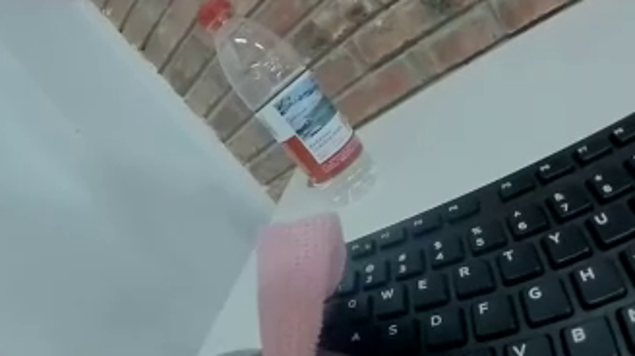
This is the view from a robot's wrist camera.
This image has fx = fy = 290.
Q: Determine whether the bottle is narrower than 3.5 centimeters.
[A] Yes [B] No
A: B
